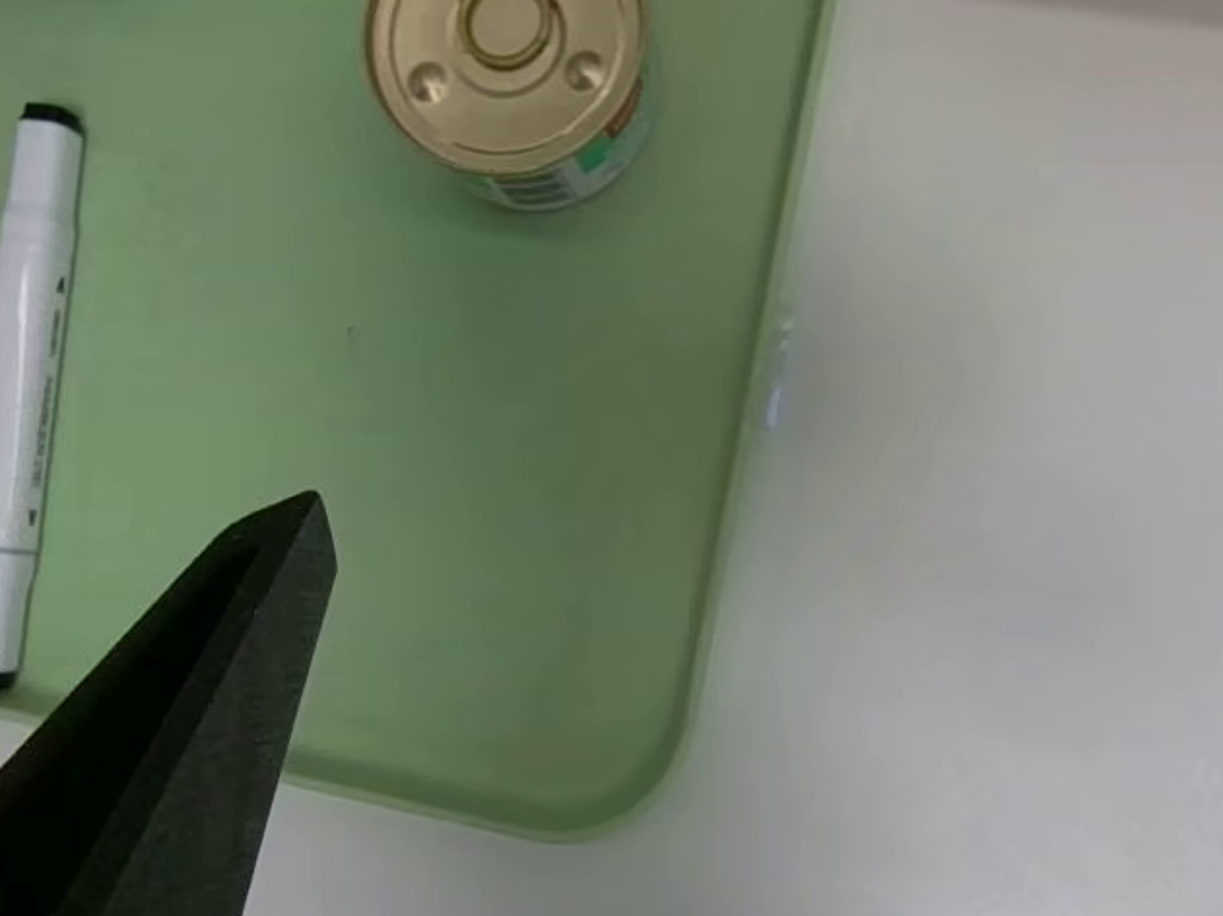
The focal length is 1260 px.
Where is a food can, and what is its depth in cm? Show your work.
Position in the image: (503, 37)
Opposite edges: (365, 50), (647, 50)
Span in the image = 647 - 365 = 282 px
Real span ≈ 6.6 cm
Distance = focal length * real span / span in the image = 1260 * 6.6 / 282 = 29.5 cm
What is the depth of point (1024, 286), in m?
0.311
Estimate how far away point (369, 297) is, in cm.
32.8
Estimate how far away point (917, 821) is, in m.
0.311
